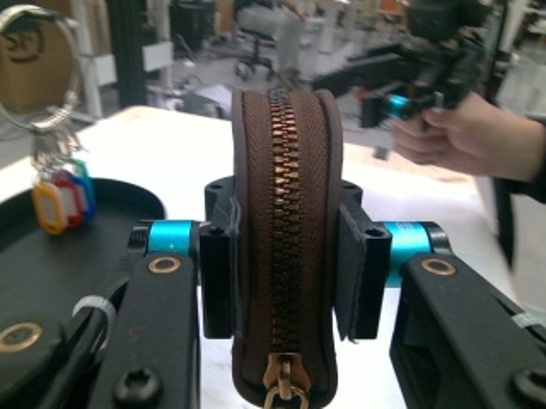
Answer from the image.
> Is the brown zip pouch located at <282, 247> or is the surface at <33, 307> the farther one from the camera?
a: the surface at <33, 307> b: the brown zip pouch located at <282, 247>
a: the surface at <33, 307>
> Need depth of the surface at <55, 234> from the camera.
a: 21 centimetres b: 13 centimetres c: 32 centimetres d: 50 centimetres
c: 32 centimetres
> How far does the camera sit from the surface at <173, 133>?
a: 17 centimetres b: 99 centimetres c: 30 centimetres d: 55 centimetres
d: 55 centimetres
